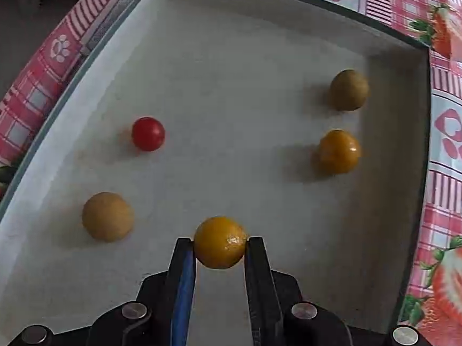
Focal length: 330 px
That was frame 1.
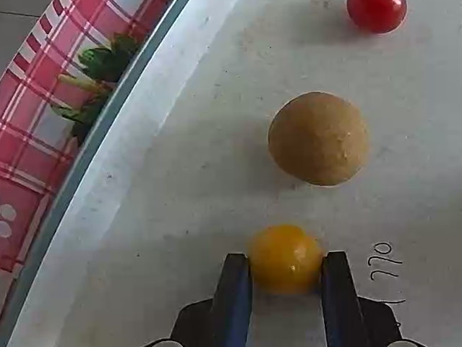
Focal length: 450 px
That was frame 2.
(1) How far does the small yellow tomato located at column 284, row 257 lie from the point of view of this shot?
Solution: 4.6 inches, roughly.
